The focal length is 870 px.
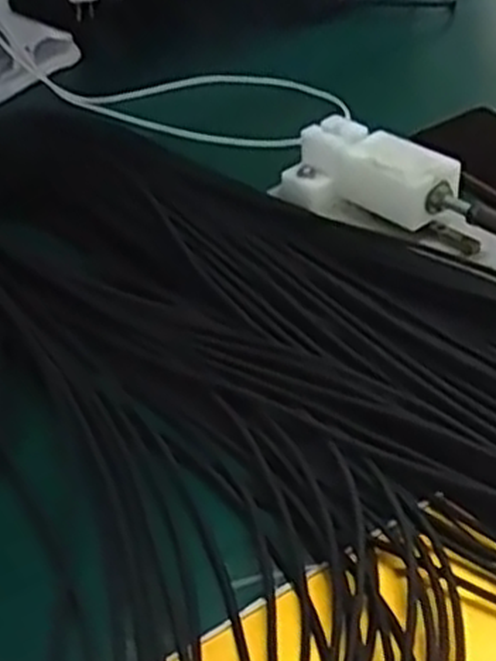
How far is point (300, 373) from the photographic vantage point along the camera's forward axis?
465mm

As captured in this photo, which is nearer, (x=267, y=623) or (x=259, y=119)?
(x=267, y=623)

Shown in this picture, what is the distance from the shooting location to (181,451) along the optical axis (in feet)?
1.50

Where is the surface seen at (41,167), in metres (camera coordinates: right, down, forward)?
(-0.158, -0.122, 0.688)

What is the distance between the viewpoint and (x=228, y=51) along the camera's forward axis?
3.533 feet

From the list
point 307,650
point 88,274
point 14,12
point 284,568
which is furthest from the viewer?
point 14,12

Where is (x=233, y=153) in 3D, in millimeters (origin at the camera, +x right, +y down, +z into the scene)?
(-12, -141, 740)

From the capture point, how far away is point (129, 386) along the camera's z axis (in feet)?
1.63

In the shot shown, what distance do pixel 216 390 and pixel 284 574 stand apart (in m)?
0.12

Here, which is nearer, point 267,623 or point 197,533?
point 267,623

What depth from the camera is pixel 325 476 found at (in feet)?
1.40

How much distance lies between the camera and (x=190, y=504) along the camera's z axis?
42.8cm

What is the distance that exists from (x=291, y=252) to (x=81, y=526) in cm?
24.0

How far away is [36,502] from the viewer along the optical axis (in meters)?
0.43

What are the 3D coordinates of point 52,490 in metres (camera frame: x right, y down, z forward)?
(-0.099, 0.081, 0.433)

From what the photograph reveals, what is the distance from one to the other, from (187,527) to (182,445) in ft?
0.19

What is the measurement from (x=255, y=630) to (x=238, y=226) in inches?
11.91

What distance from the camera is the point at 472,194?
58.4cm

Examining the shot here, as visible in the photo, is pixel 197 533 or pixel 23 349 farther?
pixel 23 349

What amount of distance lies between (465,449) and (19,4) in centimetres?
68.2

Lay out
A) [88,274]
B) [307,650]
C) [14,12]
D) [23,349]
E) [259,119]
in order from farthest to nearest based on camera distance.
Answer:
[14,12] → [259,119] → [88,274] → [23,349] → [307,650]

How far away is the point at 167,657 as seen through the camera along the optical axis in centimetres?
35.6

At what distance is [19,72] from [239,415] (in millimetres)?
589
